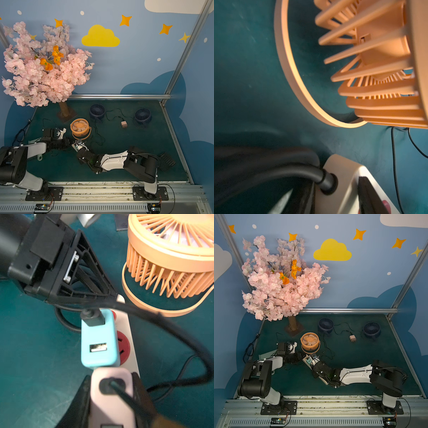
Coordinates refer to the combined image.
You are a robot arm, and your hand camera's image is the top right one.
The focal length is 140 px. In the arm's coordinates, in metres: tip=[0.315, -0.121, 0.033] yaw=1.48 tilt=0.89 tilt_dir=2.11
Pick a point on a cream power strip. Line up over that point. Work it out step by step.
Cream power strip: at (347, 172)
Where the gripper would land: (337, 177)
Offset right in the image ≈ 0.000 m
Offset up in the image ≈ 0.006 m
Image right, in the arm's axes = (cos(yaw), sin(yaw)) = (cos(1.48), sin(1.48)) = (0.091, 0.996)
Image up, in the arm's axes = (-sin(yaw), cos(yaw)) = (-0.996, 0.091)
Move = offset right × image right + offset up × image up = 0.000 × (0.091, 0.996) + 0.006 × (-0.996, 0.091) = (-0.006, 0.001) m
Goal = tip + move = (0.315, -0.121) + (-0.006, 0.001) = (0.309, -0.120) m
Length of the move = √((-0.006)² + 0.001²) = 0.006 m
Already lined up (within 0.02 m)? 0.006 < 0.02, so yes
